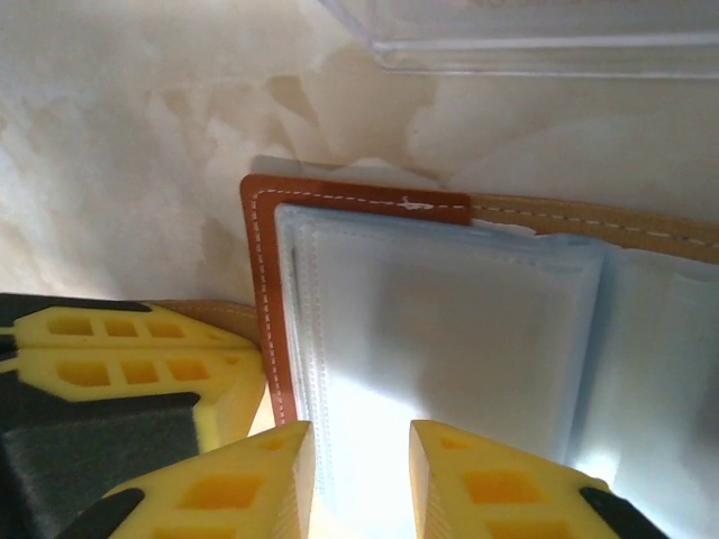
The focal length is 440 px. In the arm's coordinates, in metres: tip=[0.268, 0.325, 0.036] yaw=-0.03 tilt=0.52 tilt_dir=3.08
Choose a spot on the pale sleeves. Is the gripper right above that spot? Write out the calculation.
Pale sleeves: at (449, 326)
Going straight down, the gripper lands at: (388, 407)
Error right in the picture ≈ 0.013 m
Error up in the picture ≈ 0.026 m
Picture right, in the arm's axes = (cos(yaw), sin(yaw)) = (cos(-0.03), sin(-0.03)) = (1.000, -0.030)
Picture up, in the arm's axes = (-sin(yaw), cos(yaw)) = (0.030, 1.000)
Move = error right * picture right + error up * picture up = 0.013 * (1.000, -0.030) + 0.026 * (0.030, 1.000) = (0.014, 0.026) m
Target = tip + move = (0.268, 0.325) + (0.014, 0.026) = (0.282, 0.351) m
Distance to move = sqrt(0.014^2 + 0.026^2) = 0.030 m
Lined up (within 0.02 m)? 0.030 >= 0.02, so no
